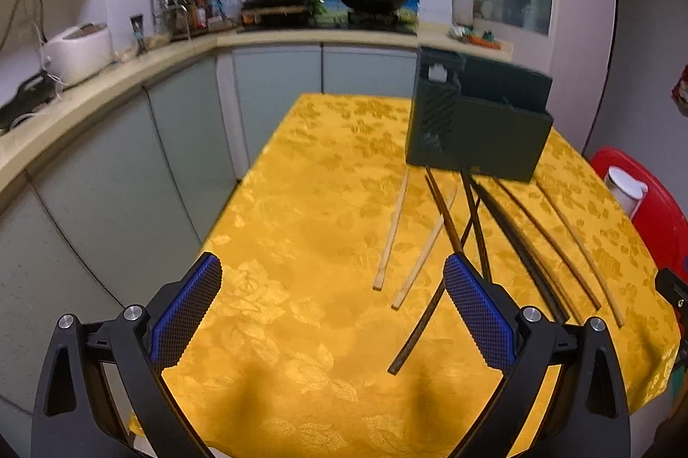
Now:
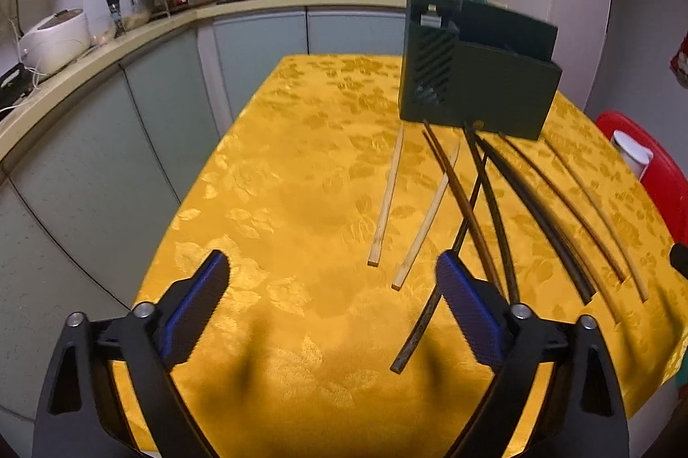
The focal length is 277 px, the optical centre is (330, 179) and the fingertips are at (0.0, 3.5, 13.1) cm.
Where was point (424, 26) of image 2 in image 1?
[431, 82]
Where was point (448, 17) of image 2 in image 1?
[453, 72]
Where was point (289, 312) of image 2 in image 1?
[307, 323]
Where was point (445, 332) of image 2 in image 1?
[433, 345]
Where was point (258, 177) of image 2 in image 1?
[281, 211]
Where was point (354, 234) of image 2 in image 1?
[362, 264]
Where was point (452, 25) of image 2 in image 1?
[455, 80]
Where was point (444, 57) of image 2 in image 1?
[447, 111]
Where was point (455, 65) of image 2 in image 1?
[457, 119]
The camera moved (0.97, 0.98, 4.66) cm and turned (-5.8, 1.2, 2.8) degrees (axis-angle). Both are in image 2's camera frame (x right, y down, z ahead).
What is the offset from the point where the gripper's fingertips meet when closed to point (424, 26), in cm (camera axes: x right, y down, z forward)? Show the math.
Same point in image 1: (431, 82)
Lens distortion: too large to triangulate
Estimated depth ~ 25.1 cm
Right of the camera ~ 10.0 cm
Down from the camera ~ -16.4 cm
Offset = (right, down, depth) - fingertips = (10.0, -16.4, 25.1) - (0.0, 3.5, 13.1) = (10.0, -19.9, 12.0) cm
Between the fingers? no
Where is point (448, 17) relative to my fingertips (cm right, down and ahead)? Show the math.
Same point in image 1: (453, 72)
Lens distortion: too large to triangulate
Estimated depth ~ 24.0 cm
Right of the camera ~ 12.7 cm
Down from the camera ~ -17.4 cm
Offset = (right, down, depth) - fingertips = (12.7, -17.4, 24.0) - (0.0, 3.5, 13.1) = (12.7, -20.9, 10.9) cm
Between the fingers? no
